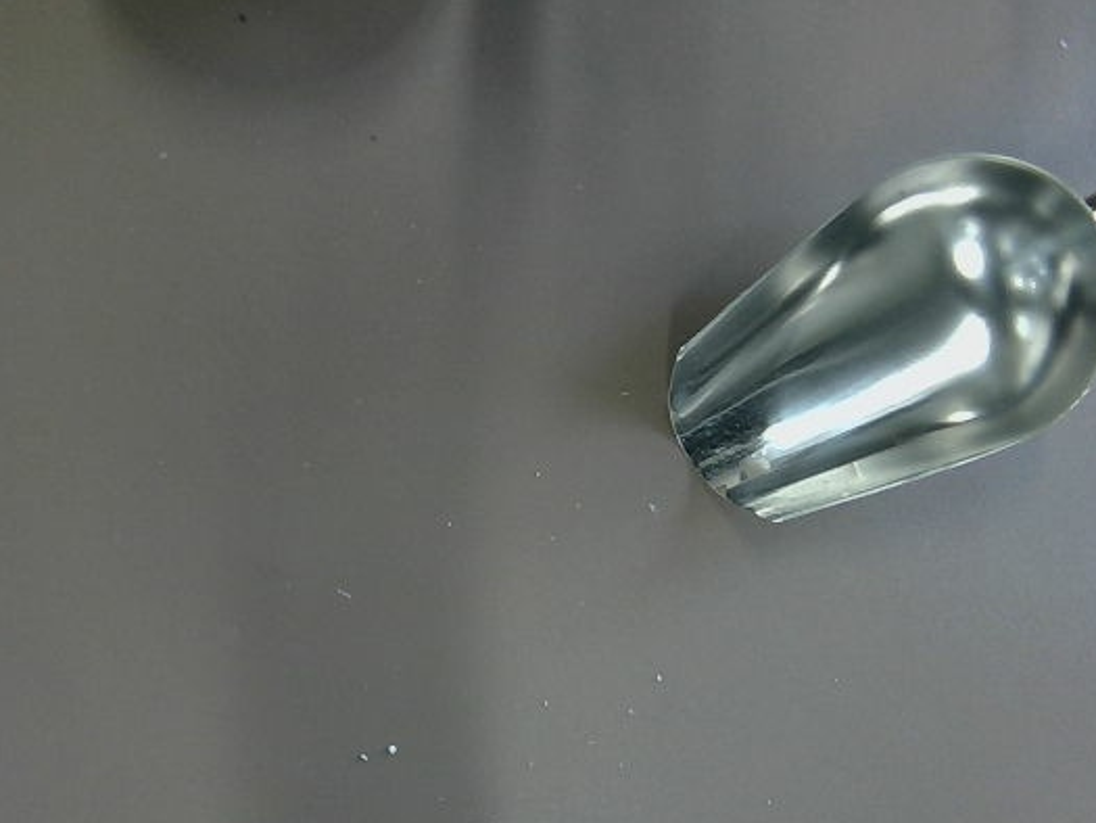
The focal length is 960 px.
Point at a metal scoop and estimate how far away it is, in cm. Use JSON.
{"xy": [896, 337], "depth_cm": 32.6}
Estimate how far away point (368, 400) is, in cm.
35.6
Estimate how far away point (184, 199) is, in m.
0.355
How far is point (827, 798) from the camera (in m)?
0.355
